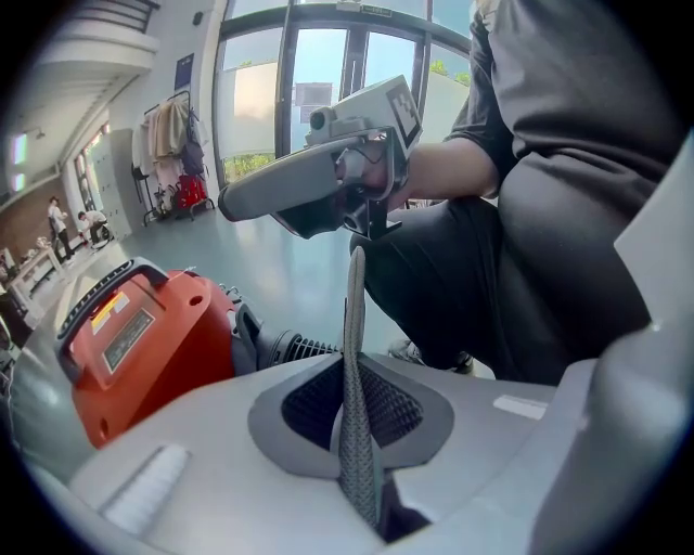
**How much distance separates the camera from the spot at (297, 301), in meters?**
0.721 meters or so.

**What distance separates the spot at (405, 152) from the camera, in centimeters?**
It's about 12.0 centimeters away.

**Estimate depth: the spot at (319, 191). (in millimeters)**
It's 110 millimeters away.

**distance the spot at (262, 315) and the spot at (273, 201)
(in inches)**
Roughly 25.9 inches.

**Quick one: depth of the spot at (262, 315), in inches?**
The spot at (262, 315) sits about 25.1 inches away.

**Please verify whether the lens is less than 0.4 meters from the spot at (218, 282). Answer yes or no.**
no

